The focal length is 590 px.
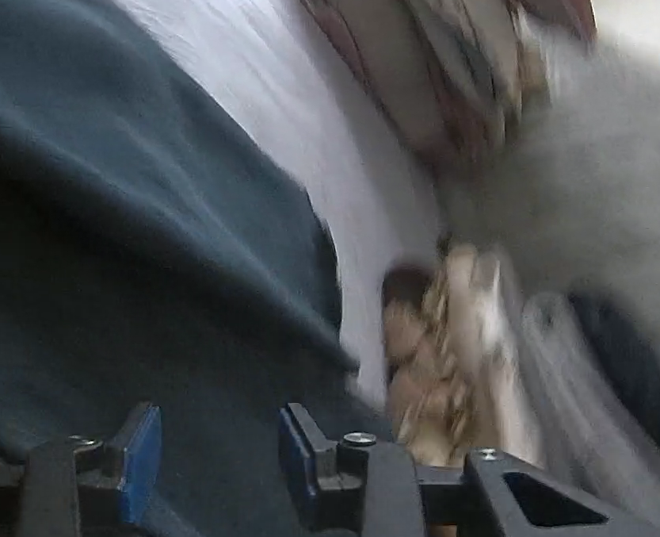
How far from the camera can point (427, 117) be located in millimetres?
973

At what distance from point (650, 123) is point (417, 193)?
0.549 meters

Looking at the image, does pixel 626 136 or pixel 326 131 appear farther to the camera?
pixel 626 136

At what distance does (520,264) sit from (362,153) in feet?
1.168

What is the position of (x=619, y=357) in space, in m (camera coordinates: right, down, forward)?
(0.188, 0.055, 0.344)

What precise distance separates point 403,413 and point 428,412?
2.0 centimetres

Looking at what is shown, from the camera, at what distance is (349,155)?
0.543 meters

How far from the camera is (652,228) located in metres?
0.778

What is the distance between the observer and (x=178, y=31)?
12.42 inches

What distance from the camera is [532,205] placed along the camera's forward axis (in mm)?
919

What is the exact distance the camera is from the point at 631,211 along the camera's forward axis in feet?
2.696

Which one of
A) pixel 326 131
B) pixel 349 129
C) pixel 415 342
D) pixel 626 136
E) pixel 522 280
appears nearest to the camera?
pixel 415 342

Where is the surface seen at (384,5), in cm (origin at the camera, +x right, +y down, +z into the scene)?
(9.8, -40.8, 86.1)

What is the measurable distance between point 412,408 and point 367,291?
3.27 inches

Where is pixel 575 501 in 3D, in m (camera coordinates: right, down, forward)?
(0.038, 0.034, 0.078)

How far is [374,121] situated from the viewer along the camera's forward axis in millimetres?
789

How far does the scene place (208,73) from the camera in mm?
326

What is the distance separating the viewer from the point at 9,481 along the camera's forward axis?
74 millimetres

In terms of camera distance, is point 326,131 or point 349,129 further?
point 349,129

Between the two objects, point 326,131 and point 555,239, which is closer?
point 326,131

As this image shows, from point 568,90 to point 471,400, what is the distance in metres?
1.024

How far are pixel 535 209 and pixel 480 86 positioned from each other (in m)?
0.217

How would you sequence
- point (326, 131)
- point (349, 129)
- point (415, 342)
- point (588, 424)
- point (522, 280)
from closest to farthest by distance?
point (588, 424)
point (415, 342)
point (326, 131)
point (349, 129)
point (522, 280)
